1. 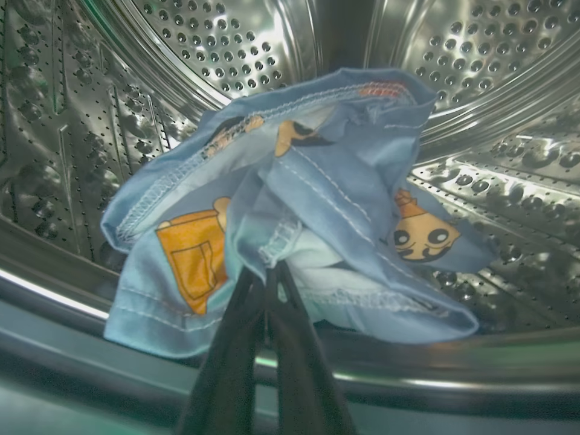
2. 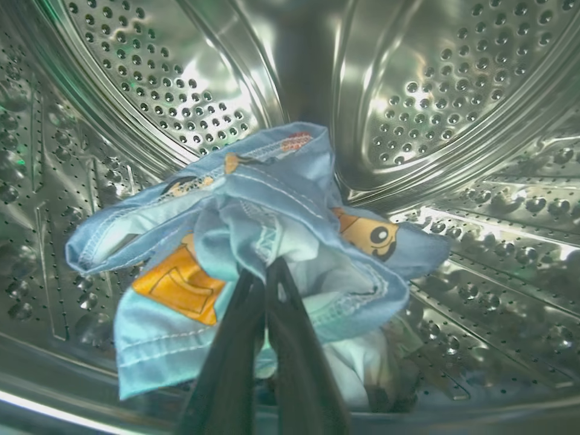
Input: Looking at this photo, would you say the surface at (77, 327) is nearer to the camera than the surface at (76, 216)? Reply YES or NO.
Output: YES
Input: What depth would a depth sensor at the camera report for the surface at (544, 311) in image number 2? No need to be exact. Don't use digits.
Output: One hundred eighty-six millimetres
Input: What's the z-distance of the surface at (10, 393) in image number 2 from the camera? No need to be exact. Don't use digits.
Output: One hundred millimetres
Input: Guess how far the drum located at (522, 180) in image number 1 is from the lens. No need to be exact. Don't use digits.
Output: Two hundred thirty-one millimetres
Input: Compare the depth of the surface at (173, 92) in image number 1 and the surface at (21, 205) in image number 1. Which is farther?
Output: The surface at (173, 92) in image number 1
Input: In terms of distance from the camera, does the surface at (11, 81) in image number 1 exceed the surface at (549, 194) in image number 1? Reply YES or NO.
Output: NO
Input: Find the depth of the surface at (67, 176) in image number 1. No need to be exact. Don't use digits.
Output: Two hundred four millimetres
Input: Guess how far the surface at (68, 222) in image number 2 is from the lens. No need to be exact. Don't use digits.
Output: Two hundred twenty-three millimetres
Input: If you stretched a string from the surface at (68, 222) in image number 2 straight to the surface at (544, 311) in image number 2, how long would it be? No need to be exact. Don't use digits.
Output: Three hundred thirty-eight millimetres
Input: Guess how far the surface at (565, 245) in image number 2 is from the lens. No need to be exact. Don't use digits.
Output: One hundred ninety-five millimetres
